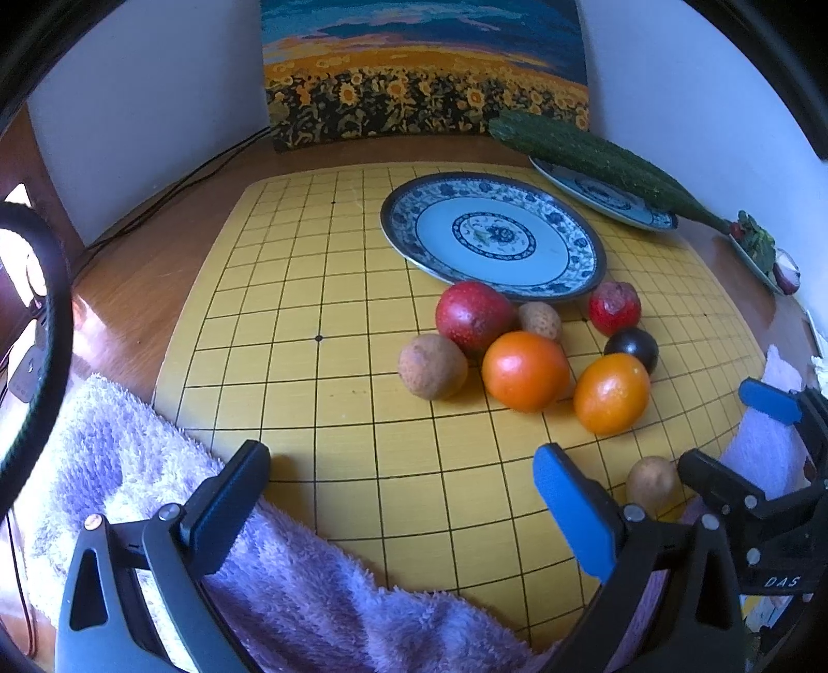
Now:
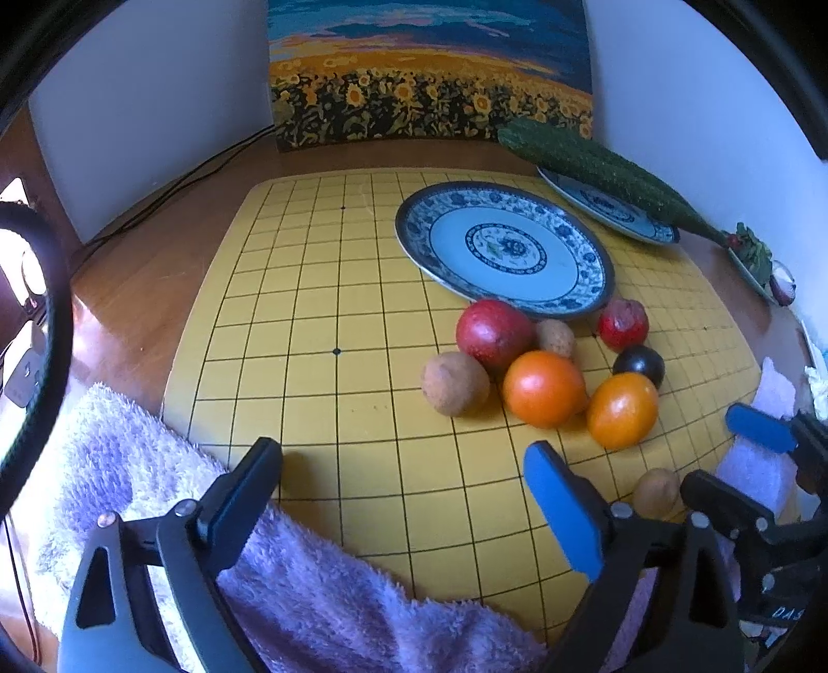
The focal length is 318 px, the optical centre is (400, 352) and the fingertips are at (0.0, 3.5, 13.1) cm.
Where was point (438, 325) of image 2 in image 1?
[420, 311]
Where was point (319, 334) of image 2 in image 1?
[303, 322]
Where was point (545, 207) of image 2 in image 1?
[535, 196]
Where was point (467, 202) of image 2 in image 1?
[456, 193]
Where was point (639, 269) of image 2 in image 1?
[636, 256]
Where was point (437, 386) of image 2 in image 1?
[412, 368]
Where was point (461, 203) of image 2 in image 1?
[450, 194]
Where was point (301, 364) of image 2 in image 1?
[285, 351]
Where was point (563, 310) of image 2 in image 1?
[550, 294]
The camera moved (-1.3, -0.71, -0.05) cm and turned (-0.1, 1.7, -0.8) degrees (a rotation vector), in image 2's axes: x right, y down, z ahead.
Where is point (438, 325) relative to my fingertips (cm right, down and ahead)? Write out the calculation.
Match in image 1: (420, 311)
Lens distortion: small
Without the rotation = (420, 311) rotated by (0.1, -1.7, 0.8) degrees = (411, 311)
Parallax in x = 411 - 438 = -27 px
Pixels from centre = 411 - 400 = 11 px
Depth = (focal length · move right - pixels from centre · move ahead) / parallax = (318 · (-1.3) - 11 · (-0.05)) / (-27) = (-413.4 - (-0.55)) / (-27) = -412.85 / (-27) = 15.3 cm
Right of the camera = (x - centre x) · depth / focal length = (438 - 400) · 15.3 / 318 = 1.8 cm
Down from the camera = (y - centre y) · depth / focal length = (325 - 352) · 15.3 / 318 = -1.3 cm
From the fingertips = (right, down, depth) - fingertips = (1.8, -1.3, 15.3) - (0.0, 3.5, 13.1) = (1.8, -4.8, 2.2) cm
Is that point where the fingertips would close? no
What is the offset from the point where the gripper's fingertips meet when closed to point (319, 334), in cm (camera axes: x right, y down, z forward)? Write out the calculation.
Match in image 1: (303, 322)
Lens distortion: small
Without the rotation = (303, 322) rotated by (0.1, -1.7, 0.8) degrees = (293, 320)
Parallax in x = 293 - 319 = -26 px
Pixels from centre = 293 - 400 = -107 px
Depth = (focal length · move right - pixels from centre · move ahead) / parallax = (318 · (-1.3) - (-107) · (-0.05)) / (-26) = (-413.4 - 5.35) / (-26) = -418.75 / (-26) = 16.1 cm
Right of the camera = (x - centre x) · depth / focal length = (319 - 400) · 16.1 / 318 = -4.1 cm
Down from the camera = (y - centre y) · depth / focal length = (334 - 352) · 16.1 / 318 = -0.9 cm
From the fingertips = (right, down, depth) - fingertips = (-4.1, -0.9, 16.1) - (0.0, 3.5, 13.1) = (-4.1, -4.4, 3.0) cm
Is that point where the fingertips would close? no
